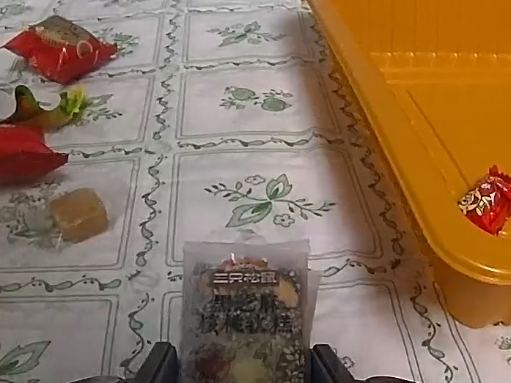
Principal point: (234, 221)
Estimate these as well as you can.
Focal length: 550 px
Input: Output the position of the red packet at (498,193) relative to the camera: x, y, z in m, axes x right, y down, z forward.
Output: (0.105, -0.014, 0.208)
